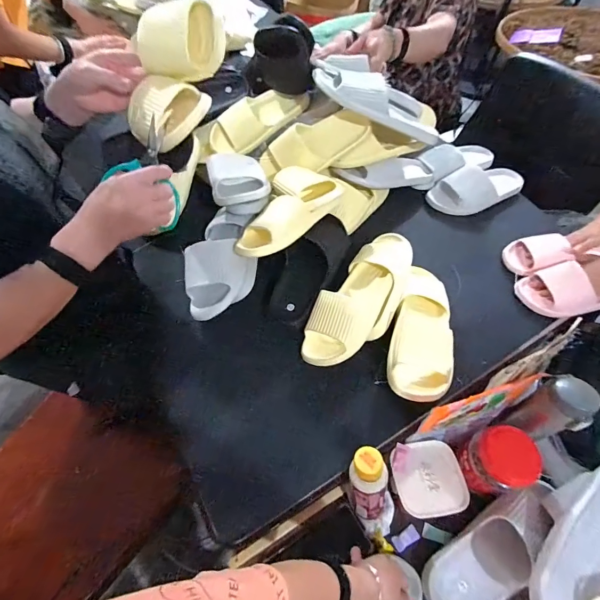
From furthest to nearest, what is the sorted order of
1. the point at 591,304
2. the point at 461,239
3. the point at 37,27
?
1. the point at 37,27
2. the point at 461,239
3. the point at 591,304

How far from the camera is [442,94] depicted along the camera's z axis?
130.7cm

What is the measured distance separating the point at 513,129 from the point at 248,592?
53.79 inches

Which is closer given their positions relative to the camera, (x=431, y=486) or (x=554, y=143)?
(x=431, y=486)

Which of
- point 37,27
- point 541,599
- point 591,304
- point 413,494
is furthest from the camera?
point 37,27

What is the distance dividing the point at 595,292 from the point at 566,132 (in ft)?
1.930

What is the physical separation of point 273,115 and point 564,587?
3.115ft

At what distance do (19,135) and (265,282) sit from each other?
0.427 meters

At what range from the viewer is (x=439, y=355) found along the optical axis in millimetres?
614

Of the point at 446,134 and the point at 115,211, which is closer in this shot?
the point at 115,211

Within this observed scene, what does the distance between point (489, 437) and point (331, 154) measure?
61.5 cm

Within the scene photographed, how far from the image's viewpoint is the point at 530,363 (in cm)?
56.1

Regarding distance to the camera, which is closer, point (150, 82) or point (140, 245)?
point (150, 82)

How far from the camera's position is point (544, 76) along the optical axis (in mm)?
1052

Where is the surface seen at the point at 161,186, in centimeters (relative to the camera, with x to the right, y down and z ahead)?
(-19.0, -15.5, 50.0)

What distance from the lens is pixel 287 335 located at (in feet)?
2.224

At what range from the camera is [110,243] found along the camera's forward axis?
48.3cm

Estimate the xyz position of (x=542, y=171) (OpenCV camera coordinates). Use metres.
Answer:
(0.742, -0.393, 1.117)

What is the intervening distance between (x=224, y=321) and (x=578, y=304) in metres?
0.693

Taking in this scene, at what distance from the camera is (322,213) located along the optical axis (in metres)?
0.705

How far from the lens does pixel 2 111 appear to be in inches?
19.99

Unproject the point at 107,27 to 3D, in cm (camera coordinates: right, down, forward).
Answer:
(-66.5, -94.4, 126.3)

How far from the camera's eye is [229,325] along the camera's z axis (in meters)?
0.701
